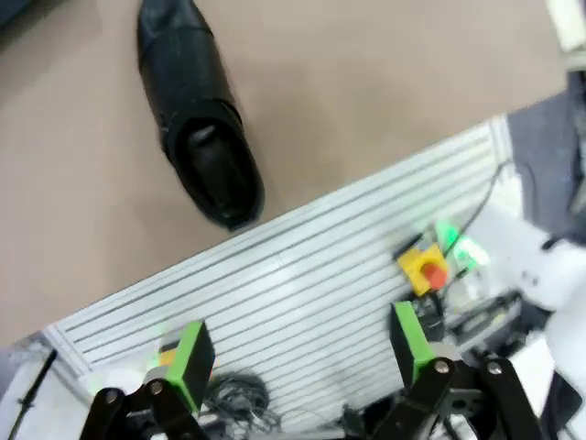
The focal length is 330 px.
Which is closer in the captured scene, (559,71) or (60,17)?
(60,17)

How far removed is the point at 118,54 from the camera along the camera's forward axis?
29.7 cm

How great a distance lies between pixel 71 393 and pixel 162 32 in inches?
73.64

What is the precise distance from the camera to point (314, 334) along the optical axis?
2.131ft

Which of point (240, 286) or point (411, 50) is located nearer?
point (411, 50)

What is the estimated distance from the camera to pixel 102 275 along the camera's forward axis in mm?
379

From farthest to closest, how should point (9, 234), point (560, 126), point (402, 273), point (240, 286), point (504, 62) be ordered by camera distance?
point (560, 126) > point (402, 273) > point (240, 286) > point (504, 62) > point (9, 234)

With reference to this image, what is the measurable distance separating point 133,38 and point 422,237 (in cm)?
56.7

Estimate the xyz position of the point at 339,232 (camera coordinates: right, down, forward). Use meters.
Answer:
(0.077, 0.012, 0.578)

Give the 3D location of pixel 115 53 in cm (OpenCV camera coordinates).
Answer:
(-19.9, -19.0, 29.5)

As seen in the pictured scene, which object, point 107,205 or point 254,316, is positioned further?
point 254,316

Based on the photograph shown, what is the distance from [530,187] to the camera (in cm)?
150.9

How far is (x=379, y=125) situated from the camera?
38.4 centimetres

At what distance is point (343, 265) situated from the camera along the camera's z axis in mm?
604

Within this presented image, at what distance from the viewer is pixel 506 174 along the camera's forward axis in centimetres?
60.3

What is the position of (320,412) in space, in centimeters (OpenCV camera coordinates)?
(6.4, 46.9, 74.5)

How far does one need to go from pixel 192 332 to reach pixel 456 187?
0.595 meters

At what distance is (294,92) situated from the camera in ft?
1.154

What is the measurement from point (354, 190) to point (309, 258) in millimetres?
142

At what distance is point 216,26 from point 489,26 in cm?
37.4

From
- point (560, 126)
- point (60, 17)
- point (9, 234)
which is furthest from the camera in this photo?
point (560, 126)

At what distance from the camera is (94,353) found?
1.873 ft

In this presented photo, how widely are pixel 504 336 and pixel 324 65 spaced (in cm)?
130.2
